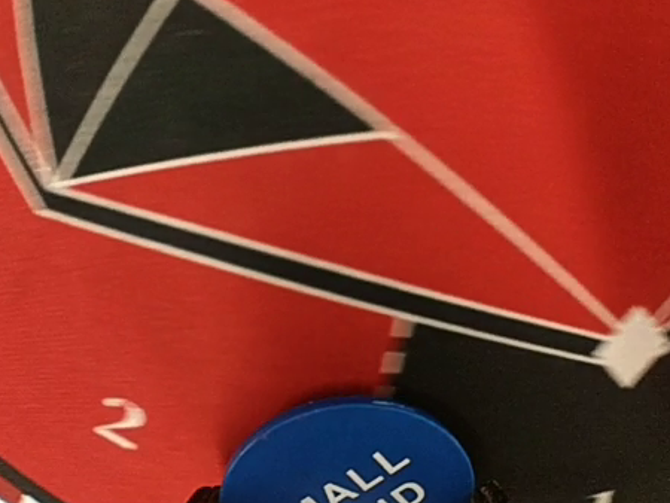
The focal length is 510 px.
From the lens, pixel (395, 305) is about 8.3 centimeters away.
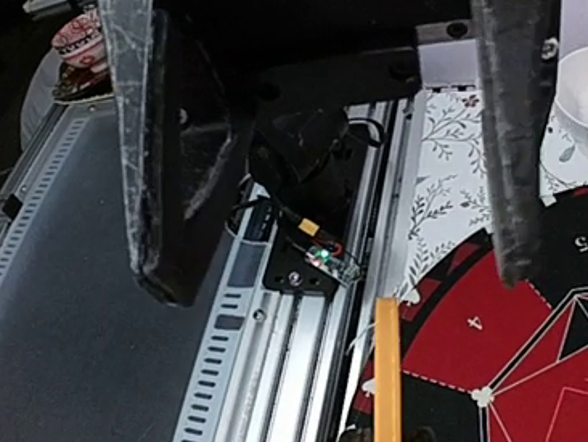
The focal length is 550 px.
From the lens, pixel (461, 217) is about 47.5 centimeters away.
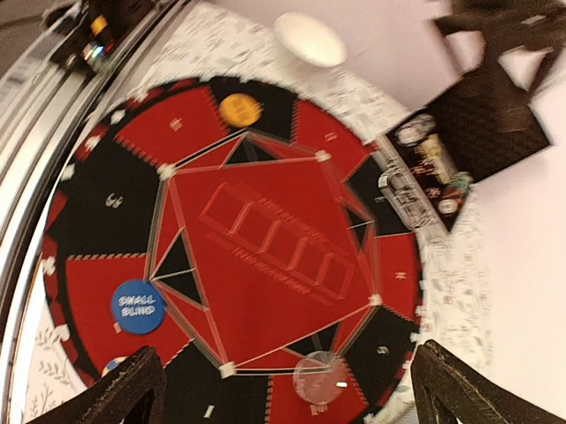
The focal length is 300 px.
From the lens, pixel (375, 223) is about 40.9 centimeters away.
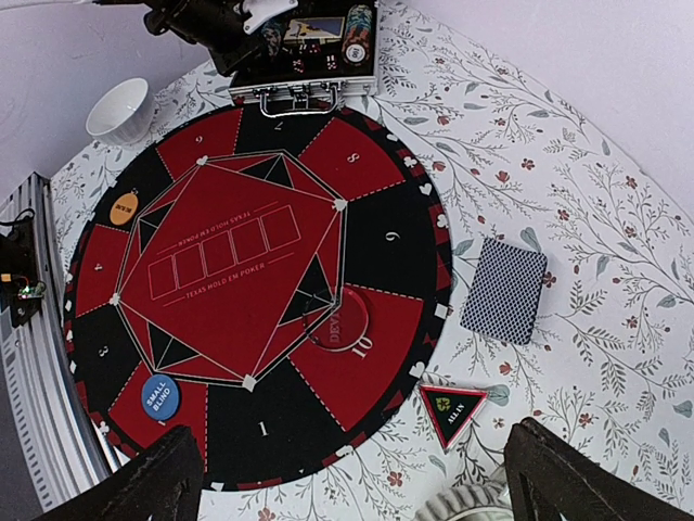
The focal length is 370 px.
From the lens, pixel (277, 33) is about 49.8 centimeters away.
